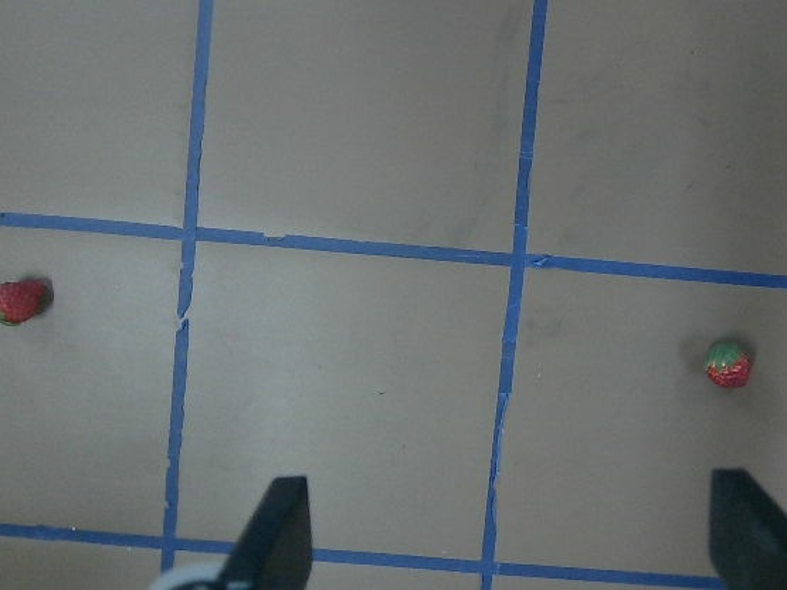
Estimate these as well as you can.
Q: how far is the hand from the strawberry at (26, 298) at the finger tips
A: Around 439 millimetres.
